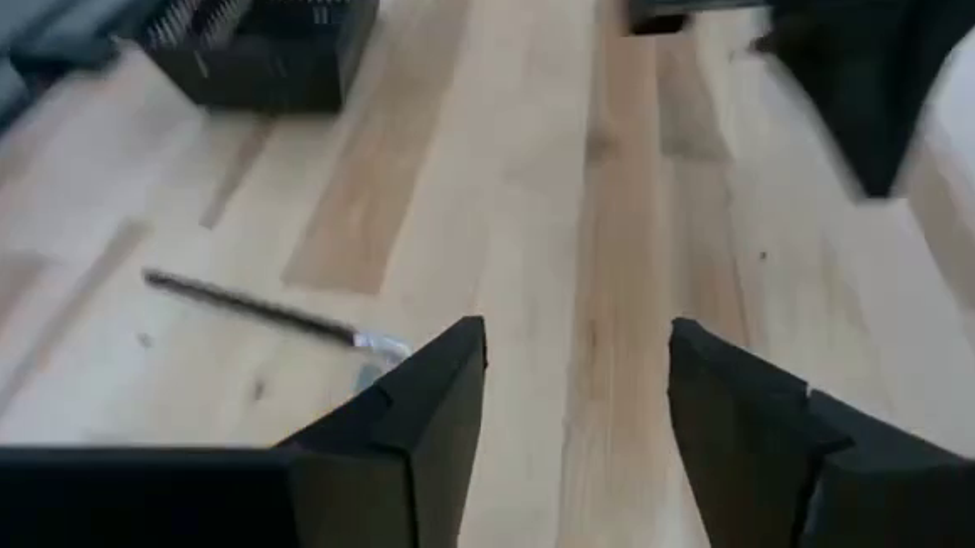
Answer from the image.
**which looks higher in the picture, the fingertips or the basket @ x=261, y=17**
The basket @ x=261, y=17

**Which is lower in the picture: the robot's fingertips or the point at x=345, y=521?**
The point at x=345, y=521

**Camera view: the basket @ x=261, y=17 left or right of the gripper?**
Left

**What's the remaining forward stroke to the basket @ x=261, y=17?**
32.2 cm

